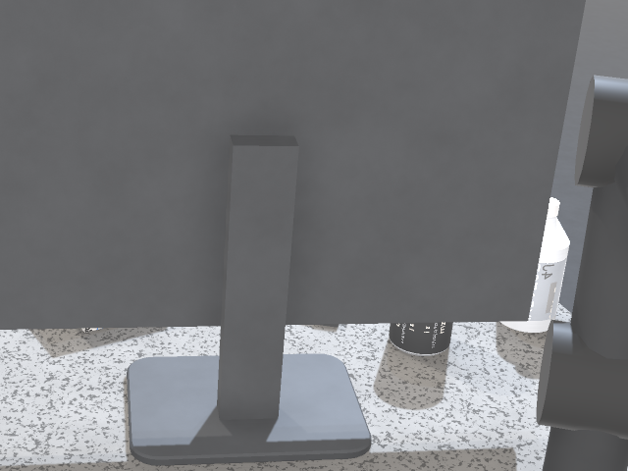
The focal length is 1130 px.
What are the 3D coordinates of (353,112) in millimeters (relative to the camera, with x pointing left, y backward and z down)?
(-34, -965, -105)

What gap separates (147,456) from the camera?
988 millimetres

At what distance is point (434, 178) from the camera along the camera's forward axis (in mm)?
1005

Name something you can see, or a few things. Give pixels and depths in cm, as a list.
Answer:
- monitor (244, 187): 94.9 cm

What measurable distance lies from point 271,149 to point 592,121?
0.278 m

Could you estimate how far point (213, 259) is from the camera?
100.3 centimetres

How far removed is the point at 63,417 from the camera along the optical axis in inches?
41.18

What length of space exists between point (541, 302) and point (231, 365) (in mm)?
397

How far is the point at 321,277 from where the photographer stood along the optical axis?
3.376 feet

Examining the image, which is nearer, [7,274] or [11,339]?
[7,274]

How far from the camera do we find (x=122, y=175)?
954 mm

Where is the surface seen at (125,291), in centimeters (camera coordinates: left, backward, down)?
(16.7, -100.2, 5.0)

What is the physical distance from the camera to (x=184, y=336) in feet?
3.927

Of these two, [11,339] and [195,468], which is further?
[11,339]

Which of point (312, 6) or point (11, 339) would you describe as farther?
point (11, 339)

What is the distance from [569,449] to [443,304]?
0.822 feet

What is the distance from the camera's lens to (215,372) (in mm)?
1118

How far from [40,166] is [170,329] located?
32.0cm
